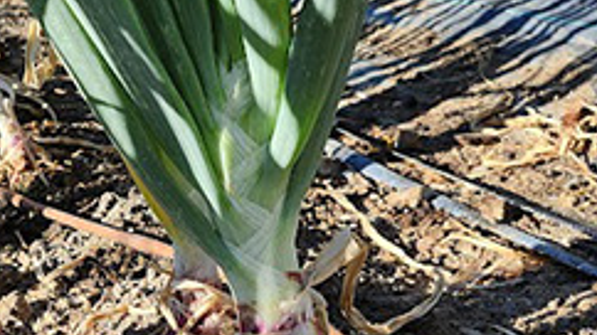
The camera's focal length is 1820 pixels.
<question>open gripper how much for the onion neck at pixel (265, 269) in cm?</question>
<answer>2.9</answer>
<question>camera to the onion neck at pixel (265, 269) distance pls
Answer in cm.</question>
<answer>67.5</answer>
